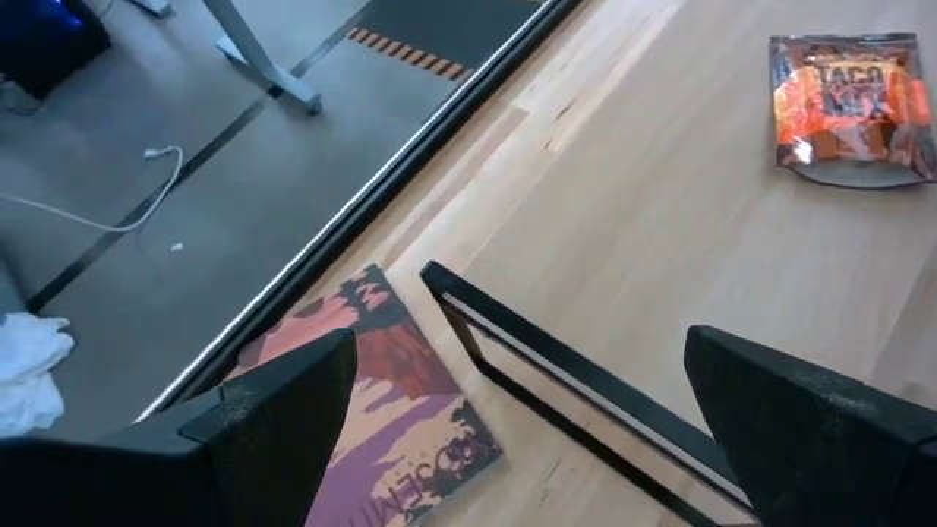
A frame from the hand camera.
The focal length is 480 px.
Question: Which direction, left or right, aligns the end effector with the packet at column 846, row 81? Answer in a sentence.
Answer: From the hand's current position, the packet at column 846, row 81 is to the right.

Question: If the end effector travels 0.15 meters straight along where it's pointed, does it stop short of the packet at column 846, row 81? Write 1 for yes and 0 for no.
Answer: 1

